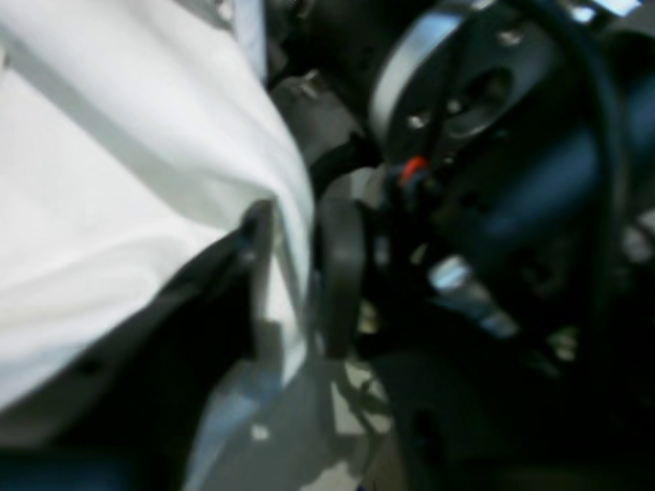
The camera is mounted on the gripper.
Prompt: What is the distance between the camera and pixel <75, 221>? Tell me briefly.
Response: 0.127 m or so.

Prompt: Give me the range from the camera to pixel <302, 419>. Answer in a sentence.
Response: Pixel <302, 419> sits about 0.174 m away.

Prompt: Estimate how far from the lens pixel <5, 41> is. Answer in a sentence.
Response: That's 0.128 m.

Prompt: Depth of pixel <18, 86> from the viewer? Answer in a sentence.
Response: It's roughly 0.127 m from the lens.

